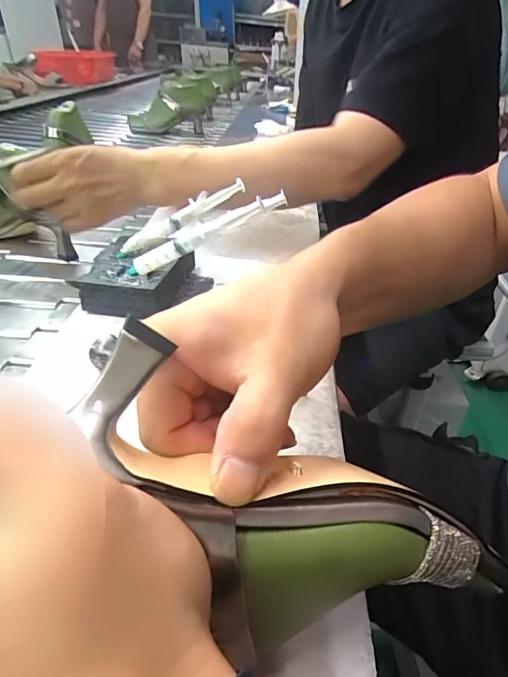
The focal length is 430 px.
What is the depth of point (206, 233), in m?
0.401
